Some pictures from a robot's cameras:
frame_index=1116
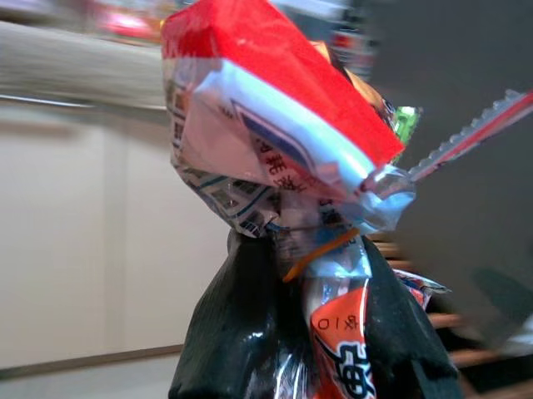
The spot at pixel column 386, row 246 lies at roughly 0.518 m from the camera.
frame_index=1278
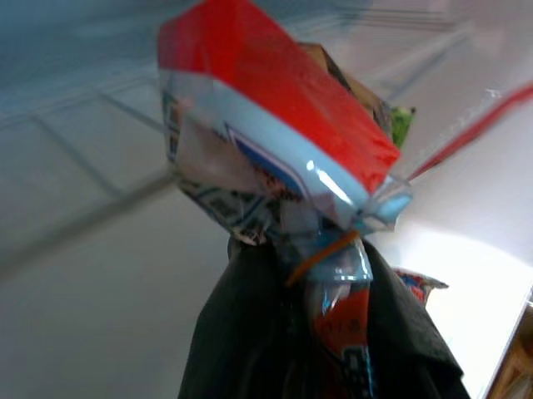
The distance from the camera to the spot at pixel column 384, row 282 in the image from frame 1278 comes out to 0.065 m.
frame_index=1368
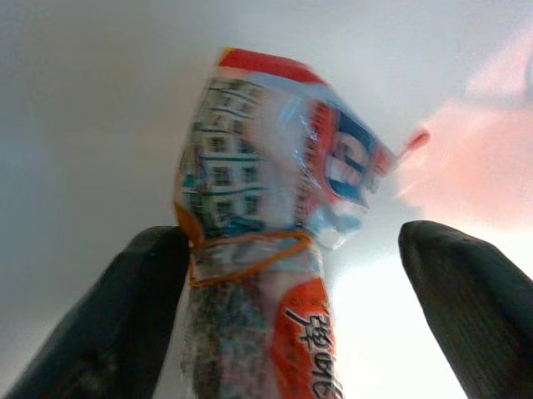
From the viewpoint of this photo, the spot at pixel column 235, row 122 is 0.084 m away.
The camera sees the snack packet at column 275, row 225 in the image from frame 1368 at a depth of 0.085 m.
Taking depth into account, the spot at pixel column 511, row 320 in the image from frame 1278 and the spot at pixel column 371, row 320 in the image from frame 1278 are 0.270 m apart.
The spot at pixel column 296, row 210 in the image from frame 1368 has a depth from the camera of 0.086 m.
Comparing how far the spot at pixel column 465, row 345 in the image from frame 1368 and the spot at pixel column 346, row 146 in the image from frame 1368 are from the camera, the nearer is the spot at pixel column 465, row 345 in the image from frame 1368.
